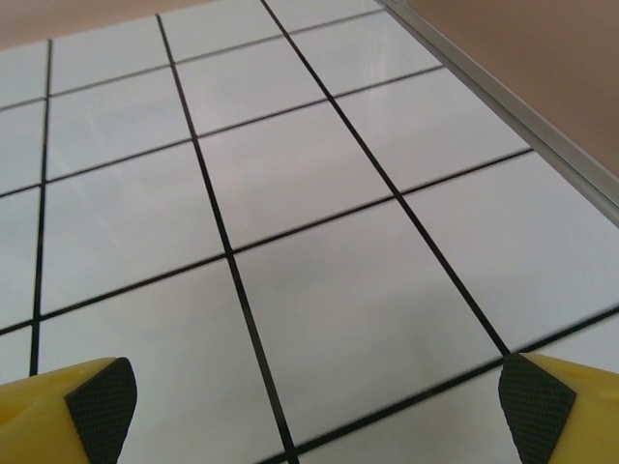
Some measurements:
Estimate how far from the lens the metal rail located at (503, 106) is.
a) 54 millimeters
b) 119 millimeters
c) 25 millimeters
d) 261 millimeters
d) 261 millimeters
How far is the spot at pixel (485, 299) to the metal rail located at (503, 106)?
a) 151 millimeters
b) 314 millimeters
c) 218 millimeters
a) 151 millimeters
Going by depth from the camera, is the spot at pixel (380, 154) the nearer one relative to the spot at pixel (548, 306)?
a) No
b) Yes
a) No
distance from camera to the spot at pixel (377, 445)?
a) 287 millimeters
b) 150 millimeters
b) 150 millimeters
